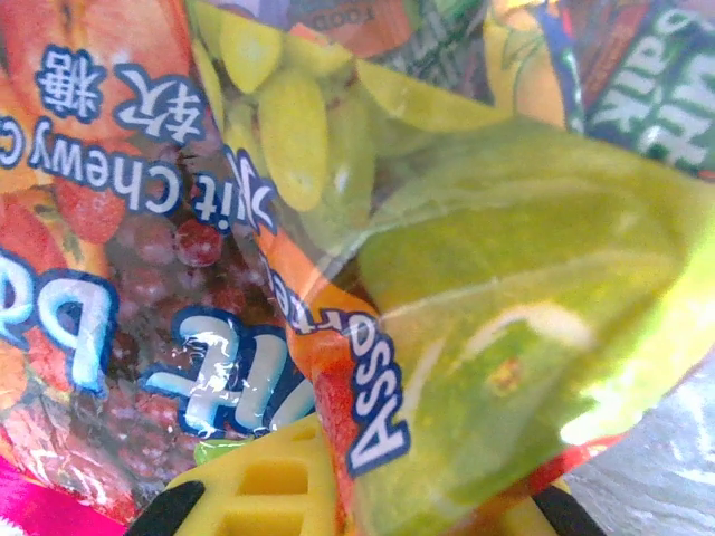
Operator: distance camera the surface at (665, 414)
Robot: 4.7 in.
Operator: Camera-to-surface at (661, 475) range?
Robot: 4.8 in.
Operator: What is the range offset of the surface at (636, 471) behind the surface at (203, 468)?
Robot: 2.2 in.
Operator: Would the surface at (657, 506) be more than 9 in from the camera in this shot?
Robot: No.
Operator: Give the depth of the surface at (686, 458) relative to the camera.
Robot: 4.7 in.
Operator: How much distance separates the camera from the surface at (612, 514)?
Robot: 5.0 in.
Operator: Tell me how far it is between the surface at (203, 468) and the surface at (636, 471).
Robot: 4.7 in.
